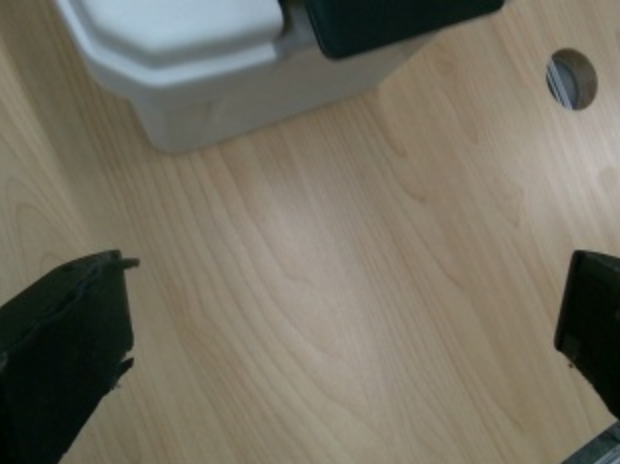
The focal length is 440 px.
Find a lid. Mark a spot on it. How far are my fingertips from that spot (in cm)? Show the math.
Where the fingertips would meet: pixel (341, 265), depth: about 11.2 cm
Lid: pixel (163, 33), depth: about 11.7 cm
Forward = object depth - fingertip depth = 11.7 - 11.2 = 0.5 cm
Right of the fingertips: about -4.8 cm
Down from the fingertips: about -6.2 cm
Straight-line distance = sqrt(forward^2 + right^2 + down^2) = sqrt(0.5^2 + (-4.8)^2 + (-6.2)^2) = 7.9 cm
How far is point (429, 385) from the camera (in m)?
0.286
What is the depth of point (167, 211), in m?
0.251
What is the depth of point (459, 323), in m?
0.295
